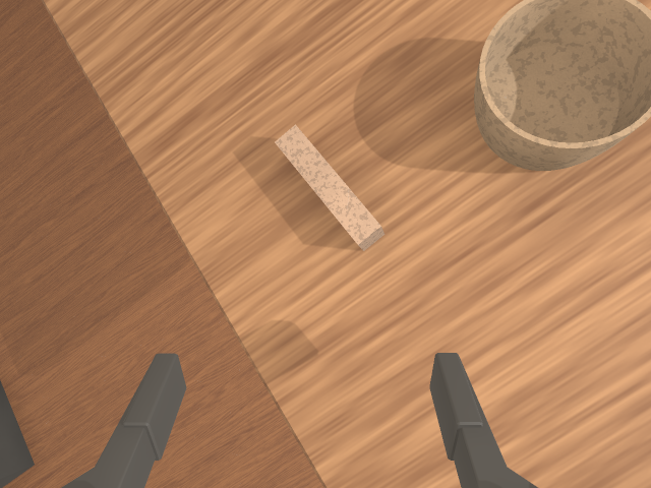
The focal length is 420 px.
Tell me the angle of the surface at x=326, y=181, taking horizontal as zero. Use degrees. 0
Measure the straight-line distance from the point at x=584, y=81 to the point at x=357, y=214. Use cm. 10.9
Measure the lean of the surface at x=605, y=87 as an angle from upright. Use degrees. 90
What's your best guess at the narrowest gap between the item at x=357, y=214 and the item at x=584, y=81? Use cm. 5.6
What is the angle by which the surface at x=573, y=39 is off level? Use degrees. 81
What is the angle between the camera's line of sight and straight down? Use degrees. 15
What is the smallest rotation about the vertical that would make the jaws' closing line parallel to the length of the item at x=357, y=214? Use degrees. 52
